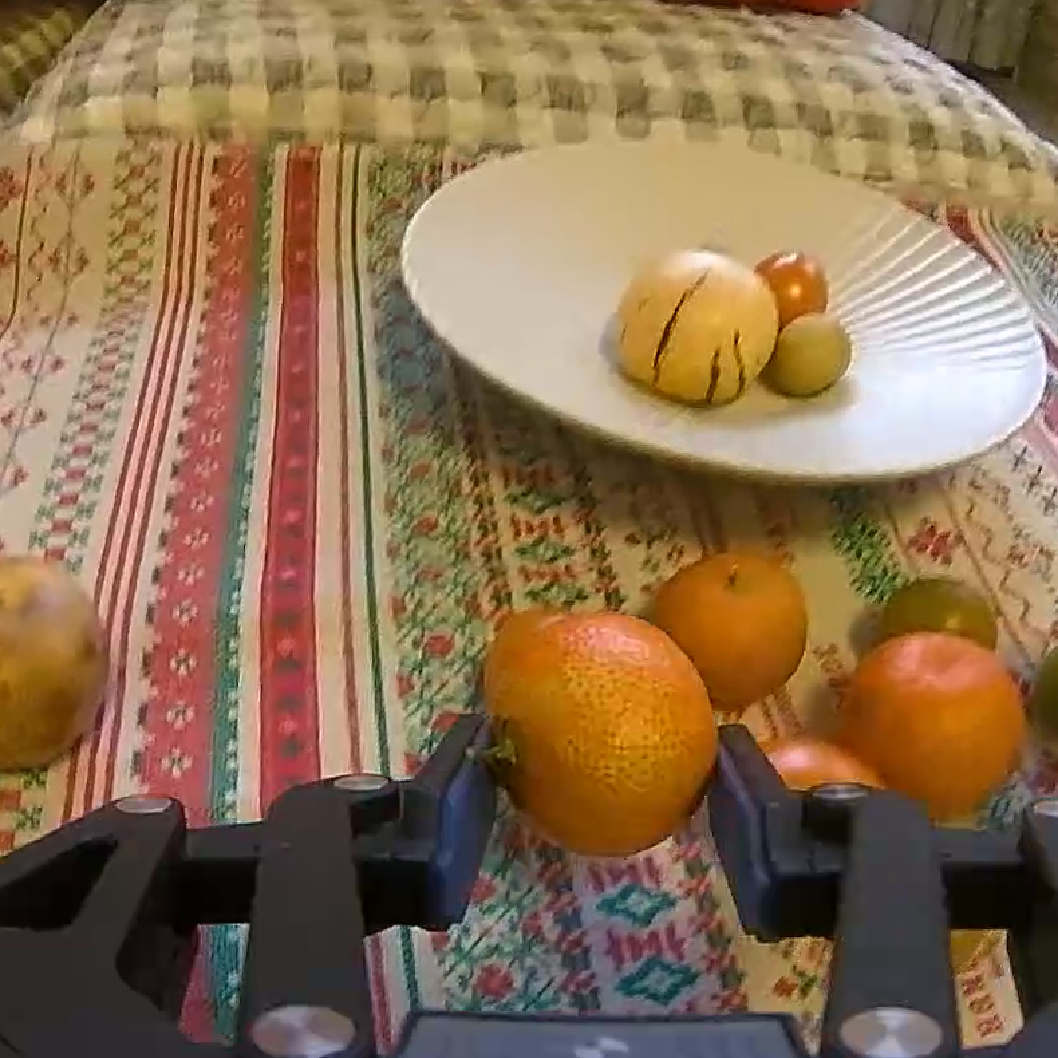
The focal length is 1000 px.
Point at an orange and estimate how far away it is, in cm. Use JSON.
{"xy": [600, 733], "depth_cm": 13.4}
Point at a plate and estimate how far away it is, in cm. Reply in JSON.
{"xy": [524, 268], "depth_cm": 33.8}
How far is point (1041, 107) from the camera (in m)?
2.086
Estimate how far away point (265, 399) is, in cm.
31.0
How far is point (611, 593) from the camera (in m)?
0.264
